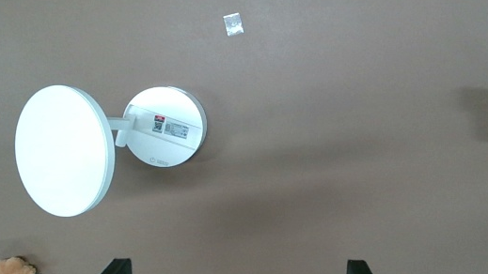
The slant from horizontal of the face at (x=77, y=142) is 18 deg.
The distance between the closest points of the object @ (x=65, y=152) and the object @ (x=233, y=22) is 10cm.
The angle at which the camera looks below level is 81 deg.
